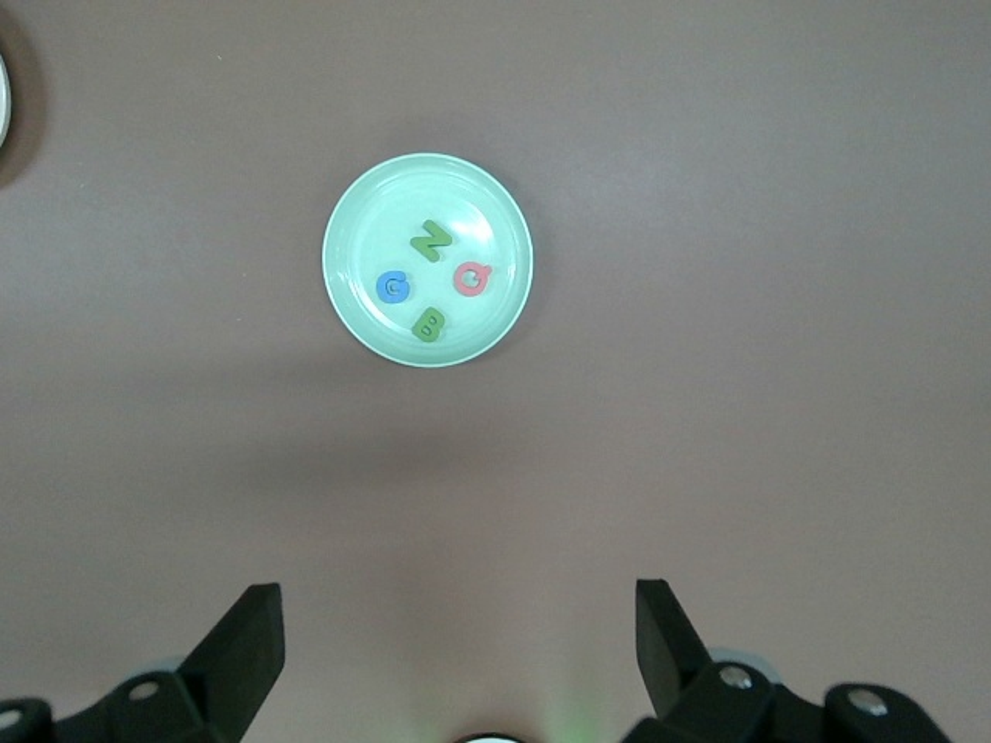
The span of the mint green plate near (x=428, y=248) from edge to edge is twenty centimetres.
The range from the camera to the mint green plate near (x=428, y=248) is fifty-eight centimetres.
